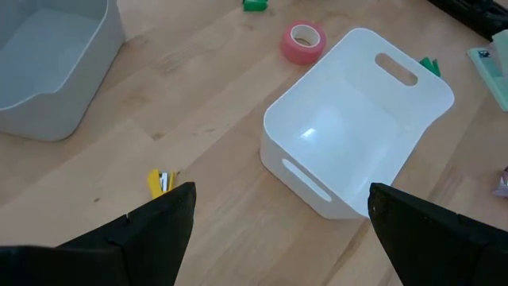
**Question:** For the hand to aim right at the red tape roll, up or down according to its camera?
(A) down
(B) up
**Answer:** B

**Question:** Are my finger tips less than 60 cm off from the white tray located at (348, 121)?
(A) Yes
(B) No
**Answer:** A

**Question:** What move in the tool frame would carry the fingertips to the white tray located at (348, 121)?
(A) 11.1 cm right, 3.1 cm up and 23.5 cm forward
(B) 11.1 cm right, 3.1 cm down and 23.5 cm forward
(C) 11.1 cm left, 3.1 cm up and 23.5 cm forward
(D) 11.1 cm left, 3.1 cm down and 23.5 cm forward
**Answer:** B

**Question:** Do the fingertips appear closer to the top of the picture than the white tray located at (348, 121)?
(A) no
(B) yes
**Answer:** A

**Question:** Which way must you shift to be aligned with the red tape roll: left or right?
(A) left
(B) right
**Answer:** B

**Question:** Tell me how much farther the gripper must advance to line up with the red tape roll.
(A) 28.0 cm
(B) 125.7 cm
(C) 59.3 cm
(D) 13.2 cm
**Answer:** A

